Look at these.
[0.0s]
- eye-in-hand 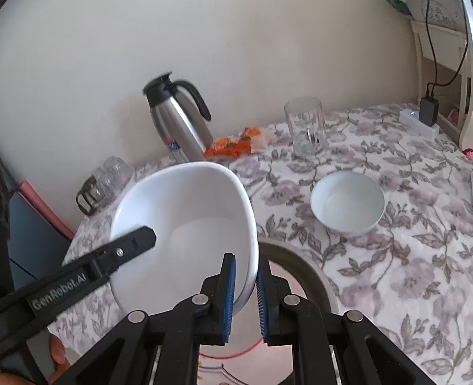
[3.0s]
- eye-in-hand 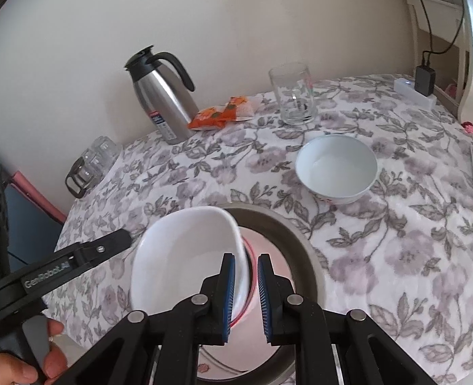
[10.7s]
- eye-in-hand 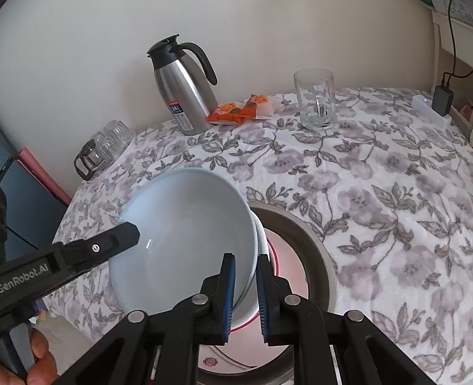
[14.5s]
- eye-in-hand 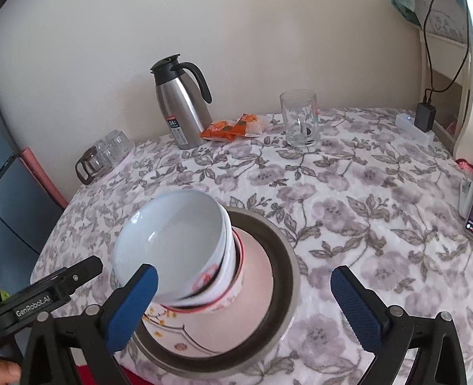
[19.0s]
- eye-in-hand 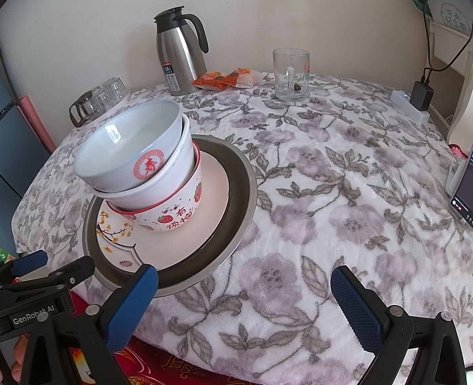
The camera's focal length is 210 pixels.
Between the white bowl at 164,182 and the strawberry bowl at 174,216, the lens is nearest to the white bowl.
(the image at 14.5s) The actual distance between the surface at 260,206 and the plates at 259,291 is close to 176 mm.
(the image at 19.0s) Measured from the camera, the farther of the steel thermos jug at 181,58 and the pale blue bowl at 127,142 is the steel thermos jug.
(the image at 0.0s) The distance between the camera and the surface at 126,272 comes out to 133 mm.
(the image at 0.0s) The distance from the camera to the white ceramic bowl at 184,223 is 182 mm.
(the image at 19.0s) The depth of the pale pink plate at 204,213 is 216 mm.
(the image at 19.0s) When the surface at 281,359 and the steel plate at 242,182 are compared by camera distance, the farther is the steel plate at 242,182.
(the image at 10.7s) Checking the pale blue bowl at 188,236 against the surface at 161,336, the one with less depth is the surface at 161,336.
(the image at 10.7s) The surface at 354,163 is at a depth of 316 mm.
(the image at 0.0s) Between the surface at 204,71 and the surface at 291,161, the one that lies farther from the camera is the surface at 204,71.
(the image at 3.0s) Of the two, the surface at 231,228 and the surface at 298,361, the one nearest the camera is the surface at 298,361.
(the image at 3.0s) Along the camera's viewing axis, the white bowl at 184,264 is 173 mm out.
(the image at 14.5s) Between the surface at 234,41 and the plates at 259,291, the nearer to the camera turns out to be the plates at 259,291.
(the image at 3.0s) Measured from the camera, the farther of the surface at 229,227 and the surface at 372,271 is the surface at 372,271.
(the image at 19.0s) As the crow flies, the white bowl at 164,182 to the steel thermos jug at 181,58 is 482 mm.
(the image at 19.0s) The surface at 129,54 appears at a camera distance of 607 mm.
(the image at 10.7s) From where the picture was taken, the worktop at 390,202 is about 251 mm away.
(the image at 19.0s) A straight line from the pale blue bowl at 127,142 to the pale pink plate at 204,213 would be 117 mm long.
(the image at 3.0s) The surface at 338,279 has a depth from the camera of 209 mm.
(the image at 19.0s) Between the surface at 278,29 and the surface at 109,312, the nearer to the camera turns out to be the surface at 109,312.
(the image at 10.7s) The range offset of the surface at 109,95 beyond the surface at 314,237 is 418 mm.
